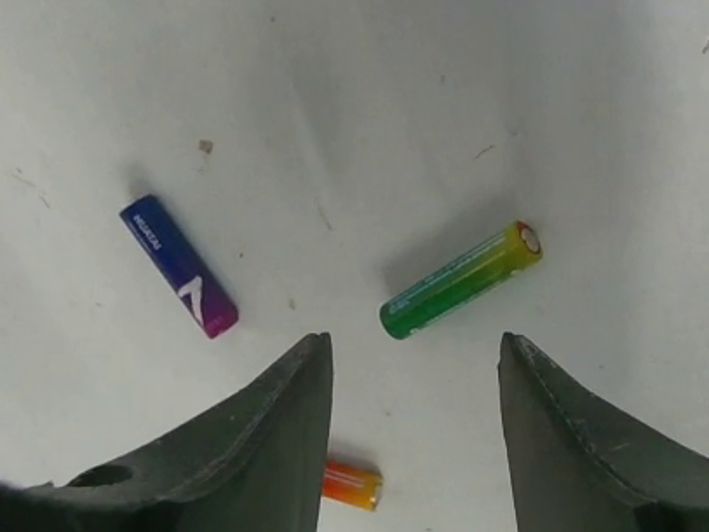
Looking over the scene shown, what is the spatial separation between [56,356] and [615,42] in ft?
0.674

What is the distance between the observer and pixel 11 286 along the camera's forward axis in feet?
0.783

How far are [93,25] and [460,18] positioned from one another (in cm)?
9.8

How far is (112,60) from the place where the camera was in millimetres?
182

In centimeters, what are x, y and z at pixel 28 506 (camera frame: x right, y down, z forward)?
(-1.9, 1.4, 4.2)

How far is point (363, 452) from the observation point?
20.1 cm

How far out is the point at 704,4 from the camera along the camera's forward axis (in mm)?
119

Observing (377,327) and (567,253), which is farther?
(377,327)

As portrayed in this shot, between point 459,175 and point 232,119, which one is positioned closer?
point 459,175

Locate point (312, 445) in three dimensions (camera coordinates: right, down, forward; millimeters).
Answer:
(-7, 32, 123)

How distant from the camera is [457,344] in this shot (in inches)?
6.77

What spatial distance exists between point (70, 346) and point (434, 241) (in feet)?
0.462

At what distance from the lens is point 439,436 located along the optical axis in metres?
0.186

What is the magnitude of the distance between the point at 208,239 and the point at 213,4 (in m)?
0.062

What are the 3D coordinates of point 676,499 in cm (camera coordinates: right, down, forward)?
(3.1, 2.2, 6.1)

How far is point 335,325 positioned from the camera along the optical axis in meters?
0.186

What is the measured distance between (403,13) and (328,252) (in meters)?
0.062

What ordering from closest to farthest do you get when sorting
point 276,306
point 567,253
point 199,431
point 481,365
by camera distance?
point 199,431
point 567,253
point 481,365
point 276,306

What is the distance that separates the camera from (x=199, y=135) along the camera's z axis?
18.0cm

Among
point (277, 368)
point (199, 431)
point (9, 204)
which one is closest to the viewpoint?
point (199, 431)

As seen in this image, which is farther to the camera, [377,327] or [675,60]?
[377,327]

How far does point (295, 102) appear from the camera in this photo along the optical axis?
164 mm

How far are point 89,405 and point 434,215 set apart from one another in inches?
6.07
